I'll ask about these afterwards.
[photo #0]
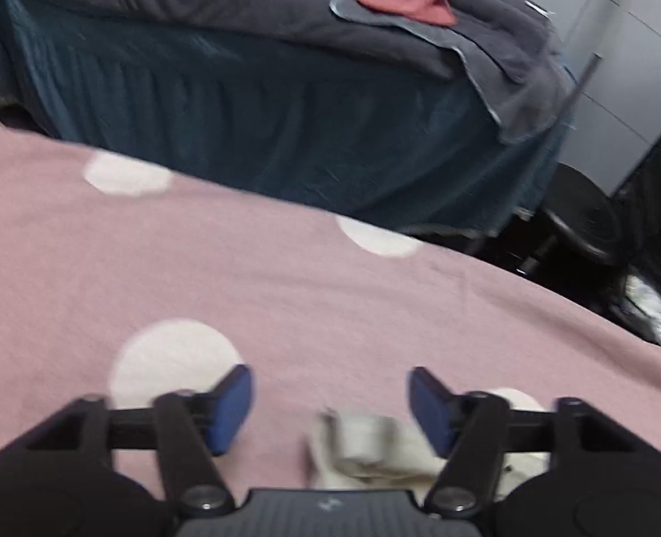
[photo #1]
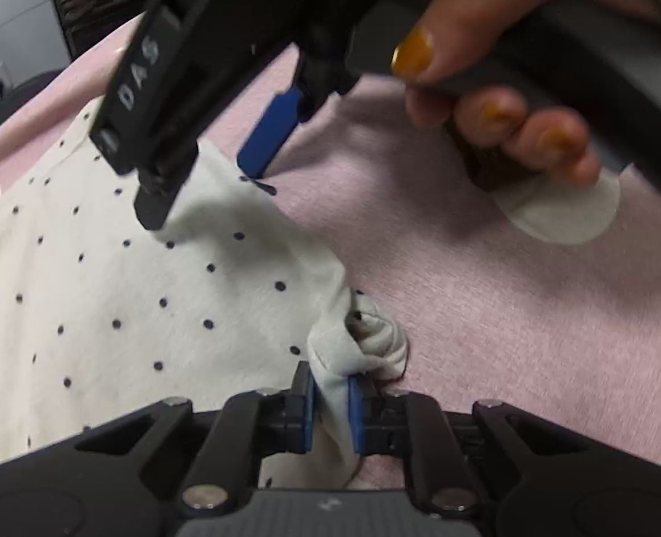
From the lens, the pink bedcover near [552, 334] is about 154 mm away.
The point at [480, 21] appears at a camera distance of 83 mm.
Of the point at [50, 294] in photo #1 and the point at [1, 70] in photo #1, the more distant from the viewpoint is the point at [1, 70] in photo #1.
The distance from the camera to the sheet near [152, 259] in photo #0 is 239 mm.
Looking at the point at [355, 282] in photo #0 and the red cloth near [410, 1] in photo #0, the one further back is the red cloth near [410, 1] in photo #0.
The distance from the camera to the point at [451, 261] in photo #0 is 305 mm.
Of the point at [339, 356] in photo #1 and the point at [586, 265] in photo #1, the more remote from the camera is the point at [586, 265] in photo #1.
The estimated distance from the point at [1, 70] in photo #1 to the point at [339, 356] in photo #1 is 1346 mm.
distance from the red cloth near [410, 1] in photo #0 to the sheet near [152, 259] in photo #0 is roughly 507 mm
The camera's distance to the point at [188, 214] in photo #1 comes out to 175 mm.
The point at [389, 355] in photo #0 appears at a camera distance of 243 mm.
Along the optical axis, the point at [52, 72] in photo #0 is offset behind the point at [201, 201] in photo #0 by 543 mm.
